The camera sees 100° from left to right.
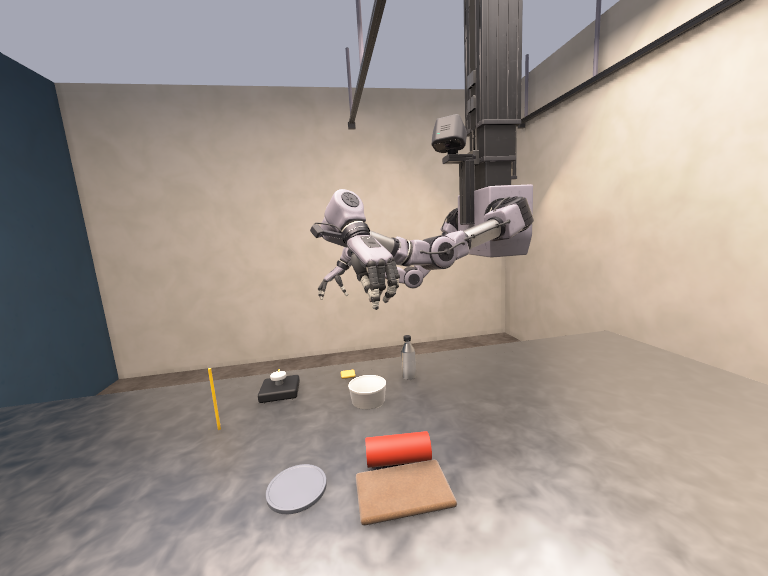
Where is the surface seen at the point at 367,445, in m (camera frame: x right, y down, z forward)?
(-0.036, 0.340, 0.690)

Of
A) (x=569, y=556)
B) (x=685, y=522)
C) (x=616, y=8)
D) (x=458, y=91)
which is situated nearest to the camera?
(x=569, y=556)

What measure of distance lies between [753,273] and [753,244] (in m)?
0.152

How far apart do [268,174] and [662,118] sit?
3.279 meters

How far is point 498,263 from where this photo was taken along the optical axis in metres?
3.998

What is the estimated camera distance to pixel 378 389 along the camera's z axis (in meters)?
0.929

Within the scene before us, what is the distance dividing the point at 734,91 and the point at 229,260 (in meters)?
3.990

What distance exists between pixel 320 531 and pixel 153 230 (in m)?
3.644

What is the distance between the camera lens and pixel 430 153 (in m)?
3.627

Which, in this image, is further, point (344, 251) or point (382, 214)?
point (382, 214)

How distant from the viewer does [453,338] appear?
4.054 metres

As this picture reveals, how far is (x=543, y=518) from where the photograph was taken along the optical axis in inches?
21.96

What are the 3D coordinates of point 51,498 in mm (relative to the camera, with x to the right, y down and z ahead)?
(-697, 441, 669)

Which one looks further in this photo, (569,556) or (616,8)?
(616,8)

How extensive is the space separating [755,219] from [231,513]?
2.572m

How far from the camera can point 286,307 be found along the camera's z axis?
11.865 feet

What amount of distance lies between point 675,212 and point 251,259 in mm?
3593

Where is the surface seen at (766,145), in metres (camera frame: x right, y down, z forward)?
(1.904, -0.709, 1.590)

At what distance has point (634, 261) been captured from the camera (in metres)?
2.327

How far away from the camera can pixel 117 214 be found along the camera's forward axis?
10.409ft

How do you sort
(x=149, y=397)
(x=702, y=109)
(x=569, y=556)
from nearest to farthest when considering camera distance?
1. (x=569, y=556)
2. (x=149, y=397)
3. (x=702, y=109)

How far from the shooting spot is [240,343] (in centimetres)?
358.9
